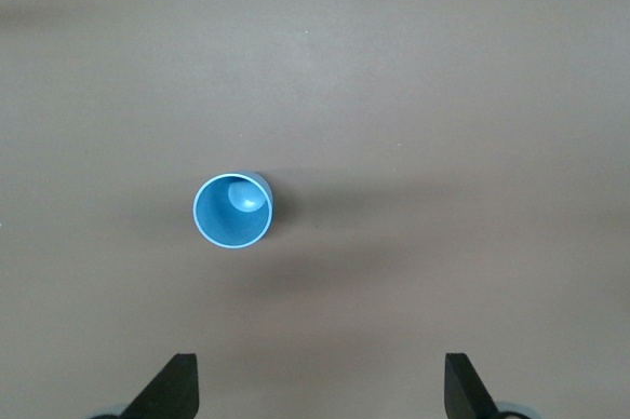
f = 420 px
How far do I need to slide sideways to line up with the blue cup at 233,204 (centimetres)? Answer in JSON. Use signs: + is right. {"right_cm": -13.2}
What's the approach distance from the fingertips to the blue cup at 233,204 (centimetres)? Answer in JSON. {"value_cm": 35.5}
